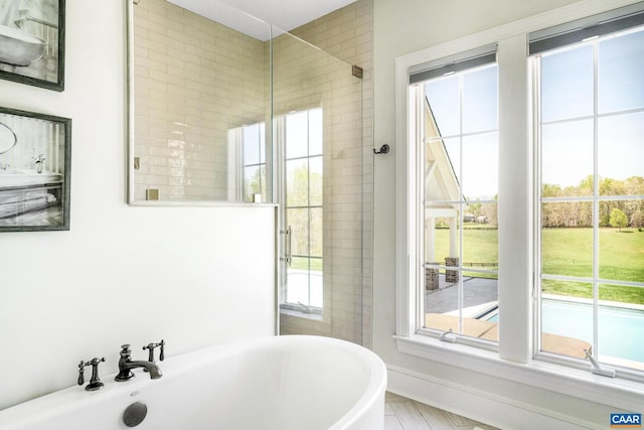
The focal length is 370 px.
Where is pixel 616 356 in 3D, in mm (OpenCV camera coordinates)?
(1514, 730, 1880)

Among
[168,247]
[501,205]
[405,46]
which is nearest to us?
[168,247]

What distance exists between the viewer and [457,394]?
7.51 feet

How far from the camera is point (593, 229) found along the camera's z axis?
6.42 feet

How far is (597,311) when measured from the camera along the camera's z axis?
1937mm

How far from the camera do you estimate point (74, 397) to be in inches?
51.1

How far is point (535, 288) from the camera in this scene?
6.88 feet

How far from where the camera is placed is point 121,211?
156 centimetres

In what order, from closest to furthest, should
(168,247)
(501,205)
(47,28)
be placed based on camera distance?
(47,28)
(168,247)
(501,205)

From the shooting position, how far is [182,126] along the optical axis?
178 cm

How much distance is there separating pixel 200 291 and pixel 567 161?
210 centimetres

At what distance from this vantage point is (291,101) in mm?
2375

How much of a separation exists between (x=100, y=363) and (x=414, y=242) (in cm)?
195

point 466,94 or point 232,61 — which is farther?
point 466,94

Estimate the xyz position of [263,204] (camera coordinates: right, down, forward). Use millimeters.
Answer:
(-347, -59, 2154)

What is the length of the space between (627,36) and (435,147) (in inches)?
44.1

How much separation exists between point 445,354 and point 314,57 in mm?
2164

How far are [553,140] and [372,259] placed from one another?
138cm

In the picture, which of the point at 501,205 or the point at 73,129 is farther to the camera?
the point at 501,205

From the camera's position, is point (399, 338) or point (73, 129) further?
point (399, 338)

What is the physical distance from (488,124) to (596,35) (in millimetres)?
657

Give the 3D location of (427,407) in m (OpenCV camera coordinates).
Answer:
(0.68, 1.25, 2.37)

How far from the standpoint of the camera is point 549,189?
2078mm
